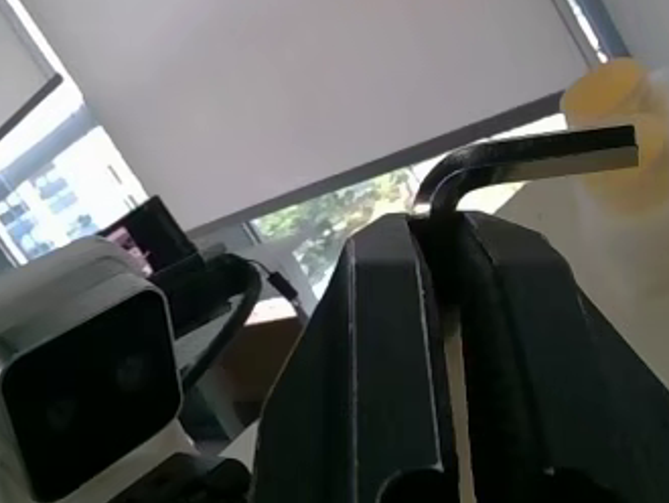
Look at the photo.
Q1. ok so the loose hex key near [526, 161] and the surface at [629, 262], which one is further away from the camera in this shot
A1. The surface at [629, 262]

